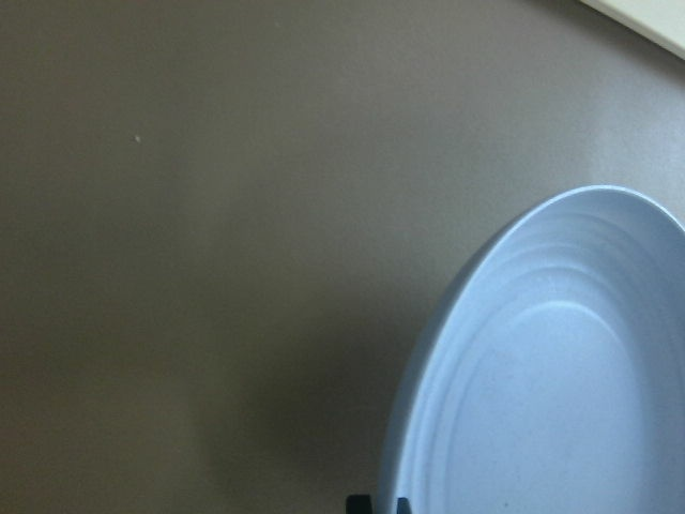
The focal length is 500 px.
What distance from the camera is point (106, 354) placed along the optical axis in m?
0.176

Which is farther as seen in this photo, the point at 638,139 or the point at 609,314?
the point at 638,139

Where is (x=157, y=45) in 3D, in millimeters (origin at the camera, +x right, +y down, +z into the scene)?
(-70, -81, 188)

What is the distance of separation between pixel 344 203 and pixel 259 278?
5.1 centimetres

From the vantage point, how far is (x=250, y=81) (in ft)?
0.674

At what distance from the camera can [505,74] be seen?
0.859 feet

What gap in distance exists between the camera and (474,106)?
254 millimetres

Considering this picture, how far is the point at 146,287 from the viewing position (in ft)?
0.599

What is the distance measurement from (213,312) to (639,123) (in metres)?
0.274

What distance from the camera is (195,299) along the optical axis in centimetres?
19.1

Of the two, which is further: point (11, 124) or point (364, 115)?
point (364, 115)

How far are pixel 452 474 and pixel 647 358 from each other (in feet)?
0.376

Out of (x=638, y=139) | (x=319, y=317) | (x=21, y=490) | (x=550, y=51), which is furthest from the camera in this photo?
(x=638, y=139)

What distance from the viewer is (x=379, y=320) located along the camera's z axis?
0.227 meters

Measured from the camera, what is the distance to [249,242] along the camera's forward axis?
8.00 inches

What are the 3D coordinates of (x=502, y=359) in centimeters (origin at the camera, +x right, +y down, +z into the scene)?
(6.2, 3.9, 19.4)

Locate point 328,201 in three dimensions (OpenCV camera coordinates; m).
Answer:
(-0.007, -0.026, 0.219)

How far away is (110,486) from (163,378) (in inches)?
1.58

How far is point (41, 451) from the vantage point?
0.166 m

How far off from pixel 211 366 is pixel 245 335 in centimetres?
1.8

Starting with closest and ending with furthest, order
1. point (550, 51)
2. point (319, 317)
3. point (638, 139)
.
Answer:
point (319, 317) → point (550, 51) → point (638, 139)

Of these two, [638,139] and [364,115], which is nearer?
[364,115]

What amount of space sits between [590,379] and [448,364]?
0.255 feet
